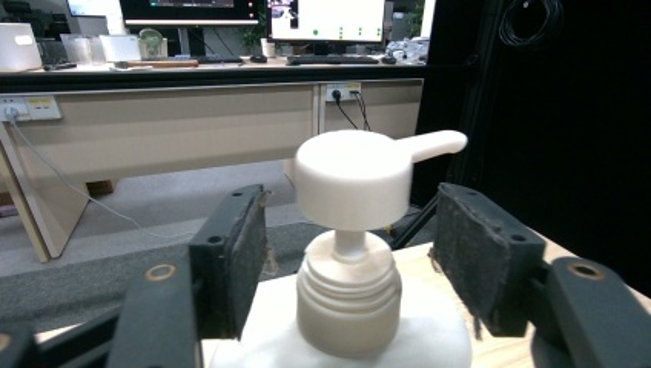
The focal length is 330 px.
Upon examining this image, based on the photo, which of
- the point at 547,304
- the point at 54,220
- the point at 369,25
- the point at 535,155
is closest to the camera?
the point at 547,304

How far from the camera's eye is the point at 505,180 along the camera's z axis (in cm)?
123.9

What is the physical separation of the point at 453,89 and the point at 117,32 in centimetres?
147.2

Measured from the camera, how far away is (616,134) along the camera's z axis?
91.3cm

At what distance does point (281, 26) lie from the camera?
5.282 feet

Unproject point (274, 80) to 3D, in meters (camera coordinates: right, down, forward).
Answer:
(-0.147, -0.297, 0.951)

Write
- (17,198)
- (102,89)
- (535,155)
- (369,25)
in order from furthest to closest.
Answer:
(369,25)
(17,198)
(535,155)
(102,89)

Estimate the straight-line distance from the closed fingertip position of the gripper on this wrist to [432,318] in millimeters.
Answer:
50

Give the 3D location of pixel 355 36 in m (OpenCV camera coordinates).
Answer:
(0.153, -0.760, 1.698)

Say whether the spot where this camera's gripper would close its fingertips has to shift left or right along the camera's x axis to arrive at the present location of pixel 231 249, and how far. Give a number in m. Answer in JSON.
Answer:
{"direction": "left", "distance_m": 0.030}

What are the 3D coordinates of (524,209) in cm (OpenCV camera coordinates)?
(71.7, 9.0, 119.4)

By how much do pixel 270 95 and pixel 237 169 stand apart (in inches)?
37.49

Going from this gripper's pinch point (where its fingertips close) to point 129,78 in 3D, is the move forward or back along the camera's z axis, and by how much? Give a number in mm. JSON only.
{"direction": "forward", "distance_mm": 694}

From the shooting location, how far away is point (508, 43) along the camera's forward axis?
1.036 m

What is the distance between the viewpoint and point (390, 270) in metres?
0.098

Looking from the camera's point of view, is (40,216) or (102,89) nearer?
(102,89)

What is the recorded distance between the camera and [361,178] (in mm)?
65

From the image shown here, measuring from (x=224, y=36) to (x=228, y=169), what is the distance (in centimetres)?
85.6

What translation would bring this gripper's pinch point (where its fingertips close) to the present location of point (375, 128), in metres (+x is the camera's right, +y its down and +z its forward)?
(0.247, -0.298, 1.604)

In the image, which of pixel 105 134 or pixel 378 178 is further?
pixel 105 134

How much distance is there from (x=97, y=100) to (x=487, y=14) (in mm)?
1429

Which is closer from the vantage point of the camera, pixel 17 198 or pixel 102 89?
pixel 102 89

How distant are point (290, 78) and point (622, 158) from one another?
0.953 m

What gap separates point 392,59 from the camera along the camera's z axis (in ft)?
5.329

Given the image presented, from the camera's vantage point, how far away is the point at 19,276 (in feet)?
4.343

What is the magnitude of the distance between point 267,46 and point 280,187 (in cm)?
81.6

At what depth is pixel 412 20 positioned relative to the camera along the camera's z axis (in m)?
4.617
